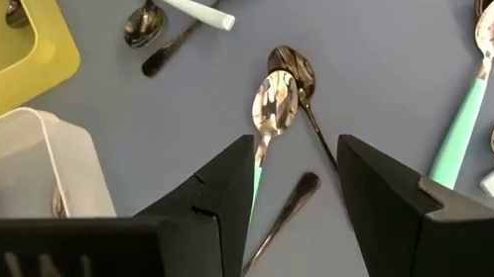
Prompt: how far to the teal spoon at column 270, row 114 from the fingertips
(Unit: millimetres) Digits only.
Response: 176

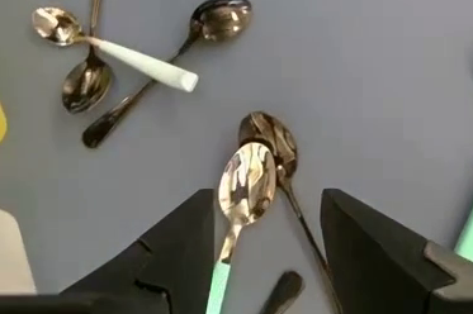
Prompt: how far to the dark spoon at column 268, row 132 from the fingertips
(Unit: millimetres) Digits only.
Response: 187

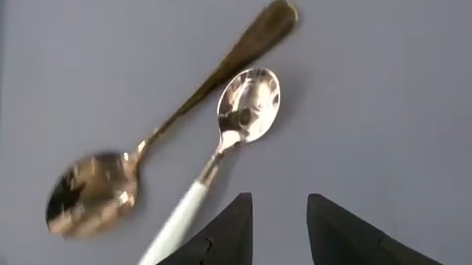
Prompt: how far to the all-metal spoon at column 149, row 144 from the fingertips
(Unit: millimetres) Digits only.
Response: 95

